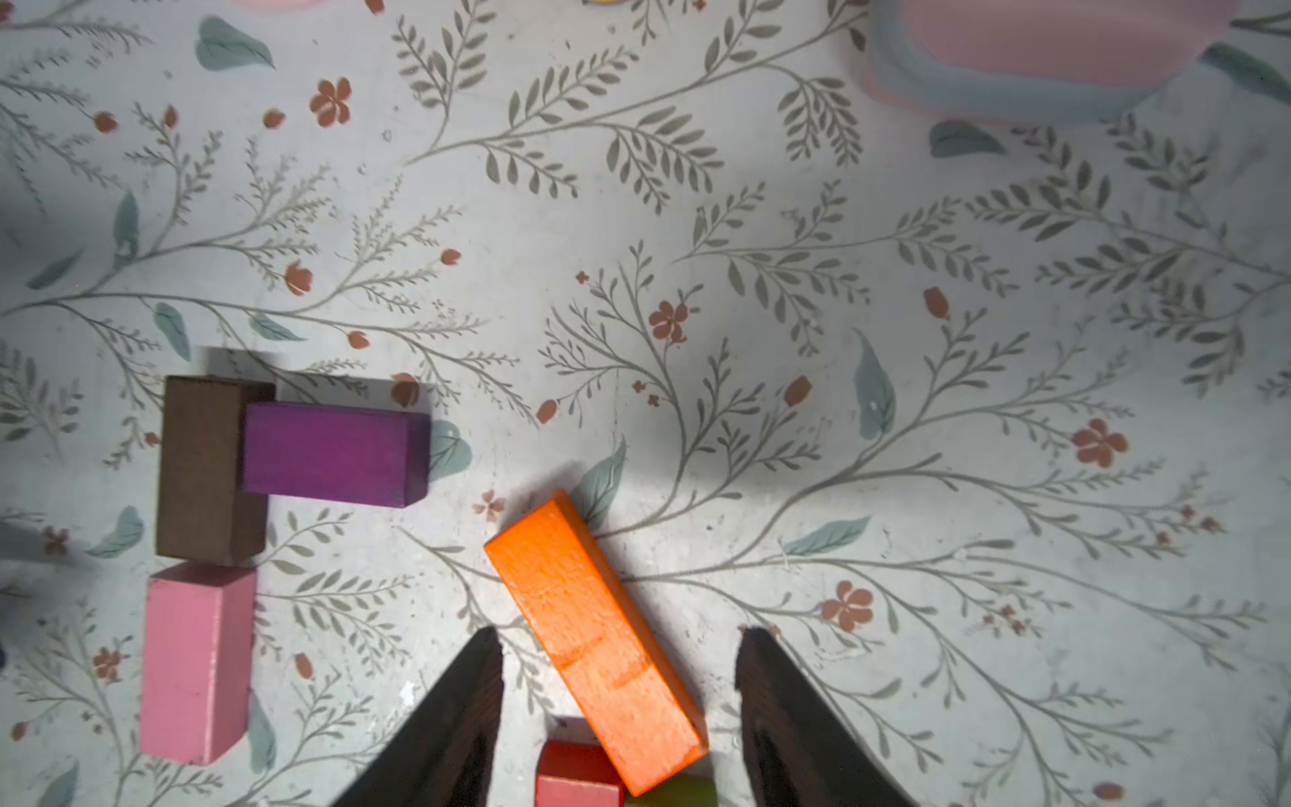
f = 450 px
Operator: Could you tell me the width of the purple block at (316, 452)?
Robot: ~0.029 m
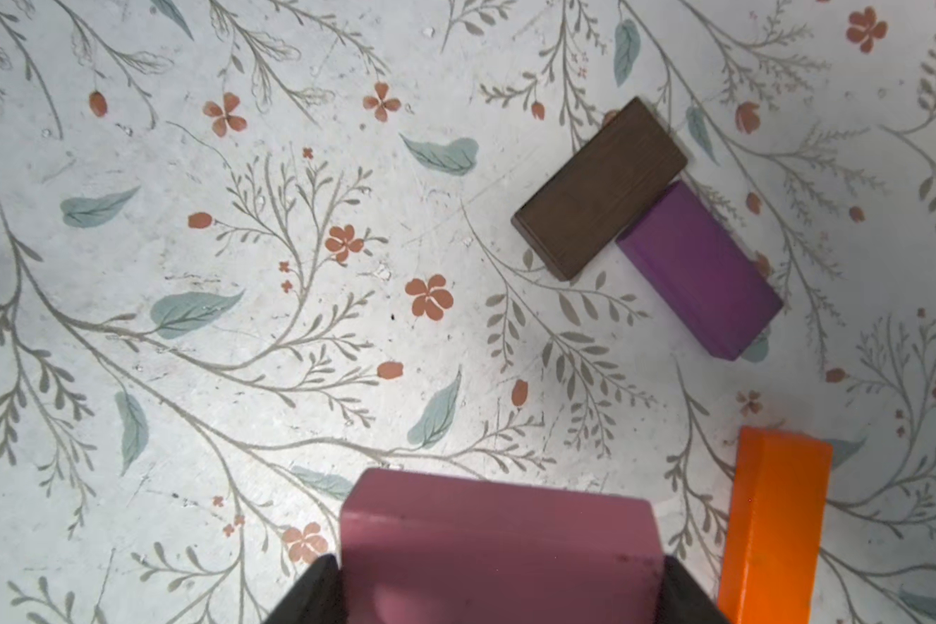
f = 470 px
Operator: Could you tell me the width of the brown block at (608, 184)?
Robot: ~0.029 m
